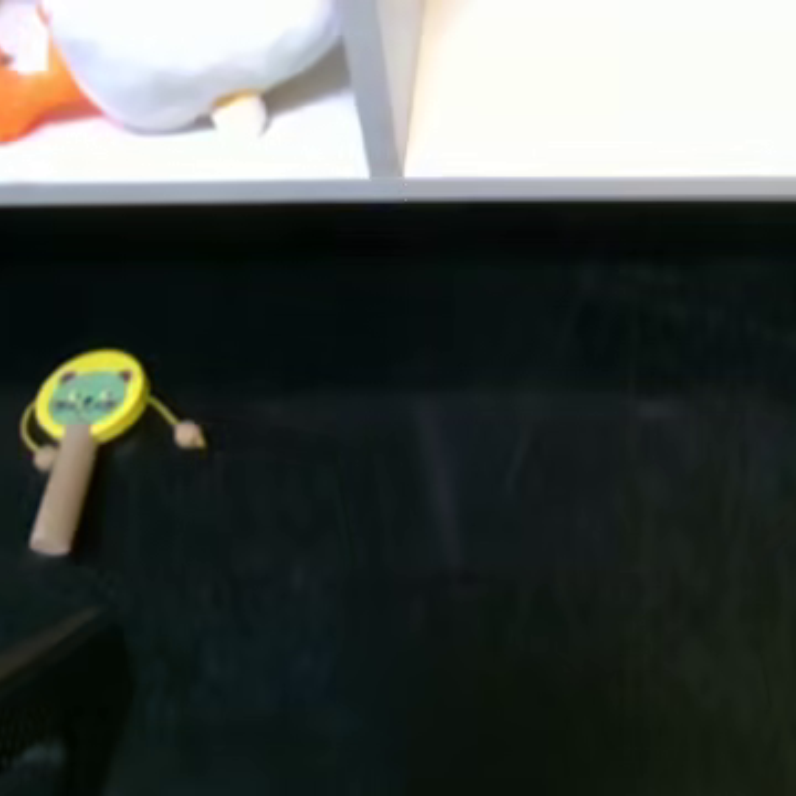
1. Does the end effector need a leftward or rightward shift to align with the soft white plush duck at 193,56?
left
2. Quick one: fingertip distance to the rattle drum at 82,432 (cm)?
It measures 28.9 cm.
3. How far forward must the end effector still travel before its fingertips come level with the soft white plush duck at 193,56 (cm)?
About 23.2 cm along the axis.
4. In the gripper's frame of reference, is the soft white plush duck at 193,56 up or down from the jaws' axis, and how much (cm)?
Move 6.3 cm up.
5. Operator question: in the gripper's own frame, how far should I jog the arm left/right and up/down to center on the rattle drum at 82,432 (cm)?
You'd move 18.0 cm left and 8.9 cm down.
